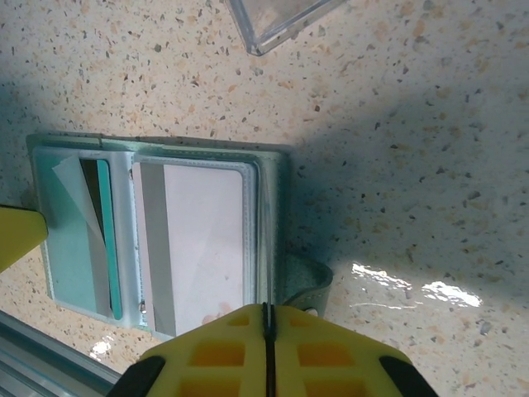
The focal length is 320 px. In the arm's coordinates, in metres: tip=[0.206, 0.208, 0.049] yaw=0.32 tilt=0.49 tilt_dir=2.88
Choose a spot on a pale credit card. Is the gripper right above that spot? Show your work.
Pale credit card: pixel (204, 248)
Going straight down, the gripper lands at: (311, 271)
Gap right in the picture ≈ -0.045 m
Gap up in the picture ≈ 0.007 m
Picture right, in the arm's axes = (cos(yaw), sin(yaw)) = (cos(0.32), sin(0.32)) = (0.949, 0.315)
Picture up, in the arm's axes = (-sin(yaw), cos(yaw)) = (-0.315, 0.949)
Move = gap right × picture right + gap up × picture up = -0.045 × (0.949, 0.315) + 0.007 × (-0.315, 0.949) = (-0.045, -0.008) m
Goal = tip + move = (0.206, 0.208) + (-0.045, -0.008) = (0.161, 0.200) m
Length of the move = √((-0.045)² + (-0.008)²) = 0.046 m
Lined up (within 0.02 m)? 0.046 ≥ 0.02, so no
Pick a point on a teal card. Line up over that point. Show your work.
Teal card: pixel (105, 231)
Going straight down, the gripper lands at: (311, 271)
Gap right in the picture ≈ -0.104 m
Gap up in the picture ≈ 0.008 m
Picture right, in the arm's axes = (cos(yaw), sin(yaw)) = (cos(0.32), sin(0.32)) = (0.949, 0.315)
Picture up, in the arm's axes = (-sin(yaw), cos(yaw)) = (-0.315, 0.949)
Move = gap right × picture right + gap up × picture up = -0.104 × (0.949, 0.315) + 0.008 × (-0.315, 0.949) = (-0.101, -0.025) m
Goal = tip + move = (0.206, 0.208) + (-0.101, -0.025) = (0.105, 0.183) m
Length of the move = √((-0.101)² + (-0.025)²) = 0.104 m
Lined up before the move (within 0.02 m)? 0.104 ≥ 0.02, so no
